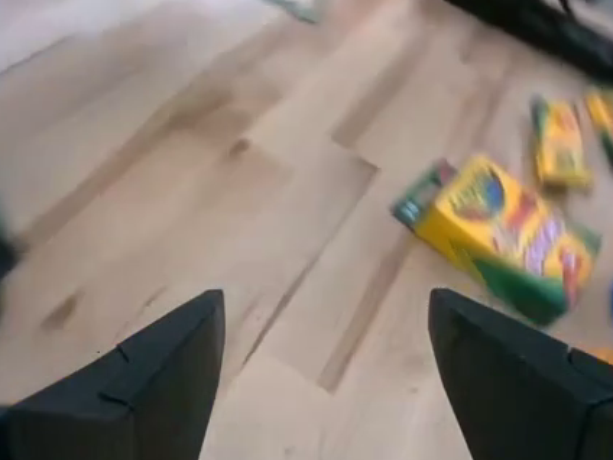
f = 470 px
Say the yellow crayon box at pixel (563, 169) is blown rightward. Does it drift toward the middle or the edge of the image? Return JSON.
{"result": "the edge"}
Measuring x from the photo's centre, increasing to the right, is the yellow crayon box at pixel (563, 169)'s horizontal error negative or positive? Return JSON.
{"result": "positive"}
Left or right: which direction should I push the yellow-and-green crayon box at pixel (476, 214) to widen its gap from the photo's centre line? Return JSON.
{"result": "right"}
